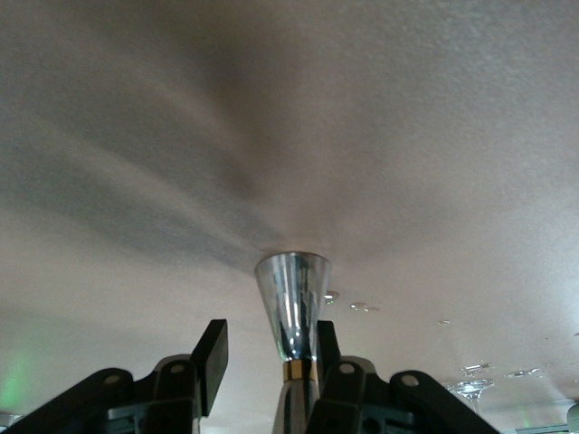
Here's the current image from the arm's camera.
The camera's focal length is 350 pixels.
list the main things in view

shiny metal cone-shaped cup, black gripper fingers, greyish surface

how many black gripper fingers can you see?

There are two black gripper fingers.

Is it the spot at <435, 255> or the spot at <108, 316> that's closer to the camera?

spot at <435, 255>

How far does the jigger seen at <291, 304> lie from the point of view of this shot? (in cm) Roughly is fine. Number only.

16

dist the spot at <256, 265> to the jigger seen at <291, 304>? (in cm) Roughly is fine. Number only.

3

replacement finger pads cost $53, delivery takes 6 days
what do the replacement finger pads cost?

The replacement finger pads cost $53.

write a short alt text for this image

A shiny metal double-cone cup stands near black gripper fingers against a plain greyish surface.

